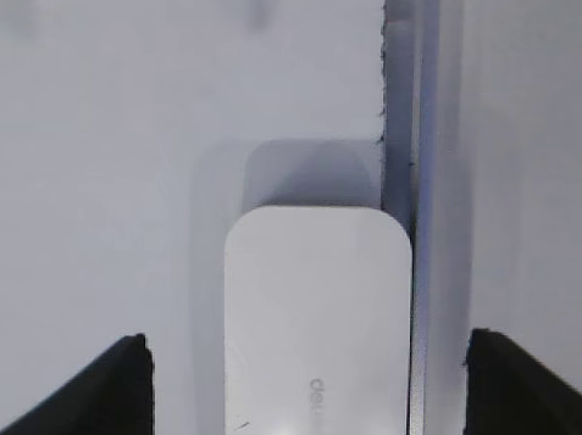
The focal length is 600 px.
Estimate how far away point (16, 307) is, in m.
0.227
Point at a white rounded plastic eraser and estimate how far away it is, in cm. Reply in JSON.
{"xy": [317, 277], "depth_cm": 19.5}
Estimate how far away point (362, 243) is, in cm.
19.4
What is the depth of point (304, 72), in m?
0.209
